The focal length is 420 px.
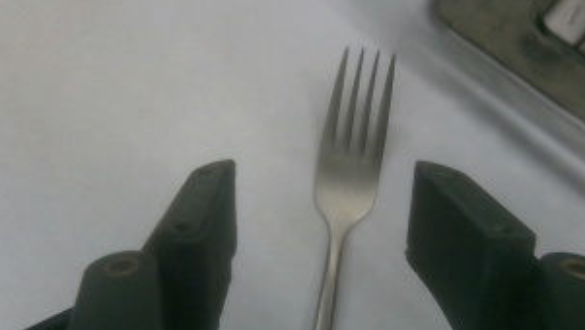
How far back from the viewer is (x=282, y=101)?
170 millimetres

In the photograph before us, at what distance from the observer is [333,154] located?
0.541 ft

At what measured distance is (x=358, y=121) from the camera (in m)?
0.166

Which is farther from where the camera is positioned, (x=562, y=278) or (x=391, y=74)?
(x=391, y=74)

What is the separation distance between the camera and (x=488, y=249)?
2.71 inches

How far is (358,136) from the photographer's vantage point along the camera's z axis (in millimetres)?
165

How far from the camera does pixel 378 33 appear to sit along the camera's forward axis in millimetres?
171

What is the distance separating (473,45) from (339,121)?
0.061 metres

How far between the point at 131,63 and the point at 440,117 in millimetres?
128

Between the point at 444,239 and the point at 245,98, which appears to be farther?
the point at 245,98

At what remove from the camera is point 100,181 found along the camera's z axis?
0.169 metres

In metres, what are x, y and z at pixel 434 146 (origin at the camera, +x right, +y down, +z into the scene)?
(0.055, -0.007, 0.164)

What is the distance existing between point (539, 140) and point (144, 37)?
0.163 metres

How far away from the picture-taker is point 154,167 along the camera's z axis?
169 mm

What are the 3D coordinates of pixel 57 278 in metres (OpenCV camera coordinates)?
(-0.093, 0.045, 0.165)

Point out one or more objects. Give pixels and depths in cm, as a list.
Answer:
- fork [350,171]: 16.3 cm

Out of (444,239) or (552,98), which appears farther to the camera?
(552,98)

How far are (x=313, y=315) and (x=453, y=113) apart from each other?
3.71 inches
